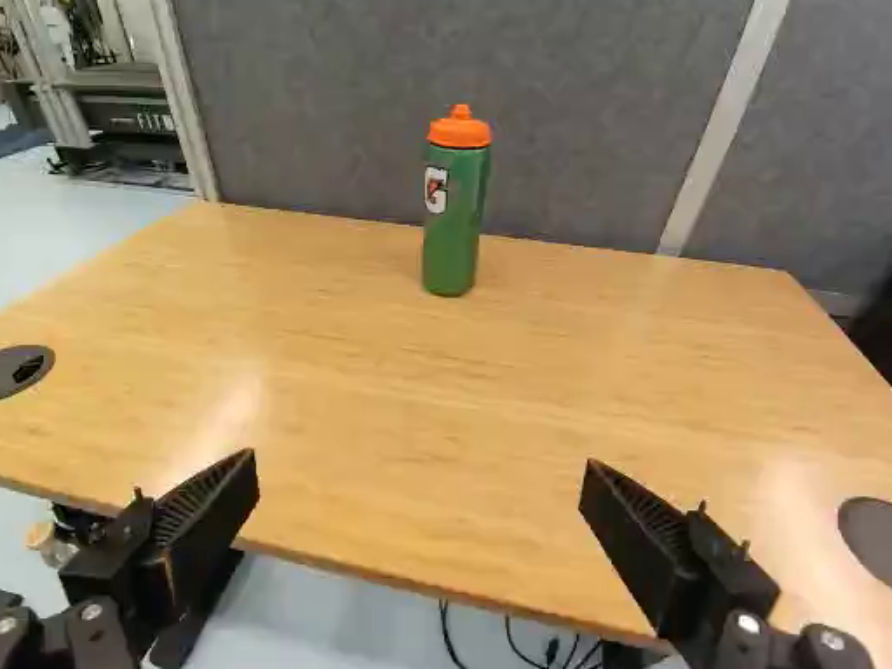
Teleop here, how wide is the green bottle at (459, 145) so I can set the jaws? Roughly 6.8 cm
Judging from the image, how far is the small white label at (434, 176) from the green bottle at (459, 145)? Roughly 4.3 cm
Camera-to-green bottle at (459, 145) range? Roughly 44.3 cm
